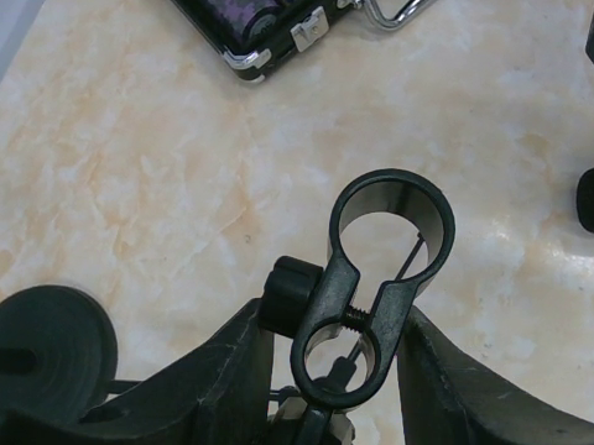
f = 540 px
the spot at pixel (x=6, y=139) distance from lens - 0.45 metres.
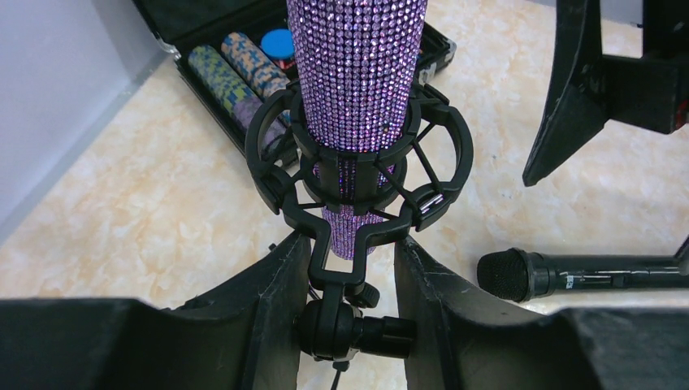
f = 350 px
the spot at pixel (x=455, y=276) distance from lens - 0.10 metres.
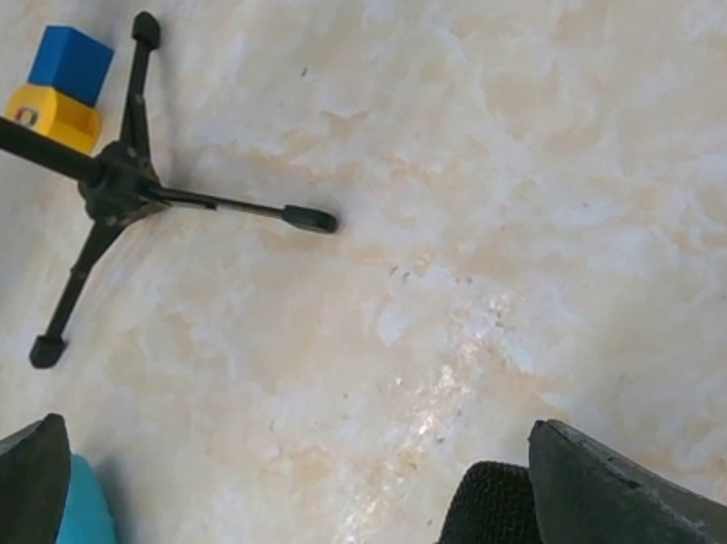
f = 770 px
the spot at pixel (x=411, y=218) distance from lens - 0.32 metres.
